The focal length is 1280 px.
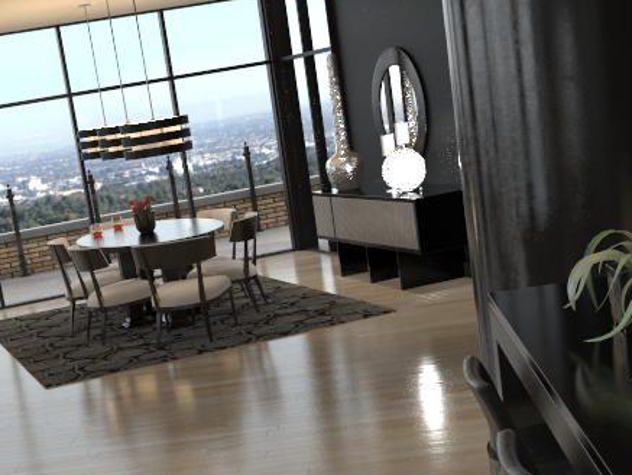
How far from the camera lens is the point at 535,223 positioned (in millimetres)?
4887

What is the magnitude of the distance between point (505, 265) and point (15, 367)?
583 centimetres

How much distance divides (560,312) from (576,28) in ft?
5.41

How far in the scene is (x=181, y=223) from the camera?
1117 cm

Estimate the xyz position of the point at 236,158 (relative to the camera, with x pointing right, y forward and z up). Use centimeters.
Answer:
(-87, 1407, 84)

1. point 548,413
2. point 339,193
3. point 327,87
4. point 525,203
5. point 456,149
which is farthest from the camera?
point 327,87

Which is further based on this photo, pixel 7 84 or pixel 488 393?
pixel 7 84

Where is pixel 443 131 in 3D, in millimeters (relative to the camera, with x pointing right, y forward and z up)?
(1031, 10911, 850)

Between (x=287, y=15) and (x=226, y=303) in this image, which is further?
(x=287, y=15)

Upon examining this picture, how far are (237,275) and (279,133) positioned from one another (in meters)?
3.96

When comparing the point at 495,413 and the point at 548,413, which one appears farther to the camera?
the point at 495,413

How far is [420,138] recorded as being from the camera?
11265 mm

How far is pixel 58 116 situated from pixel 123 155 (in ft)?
9.95

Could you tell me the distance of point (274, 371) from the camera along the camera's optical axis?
8.32m

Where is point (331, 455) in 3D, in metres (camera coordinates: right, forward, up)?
(0.08, 6.22, -1.06)

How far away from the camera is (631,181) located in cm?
507

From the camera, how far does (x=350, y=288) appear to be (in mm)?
11175

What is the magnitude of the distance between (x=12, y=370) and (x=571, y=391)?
25.0 ft

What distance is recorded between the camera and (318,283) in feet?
38.6

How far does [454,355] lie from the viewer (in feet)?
26.3

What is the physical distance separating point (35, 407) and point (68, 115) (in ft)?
18.8

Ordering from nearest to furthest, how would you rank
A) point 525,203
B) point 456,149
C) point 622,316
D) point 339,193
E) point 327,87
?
1. point 622,316
2. point 525,203
3. point 456,149
4. point 339,193
5. point 327,87

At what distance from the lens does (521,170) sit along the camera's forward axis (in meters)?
4.86
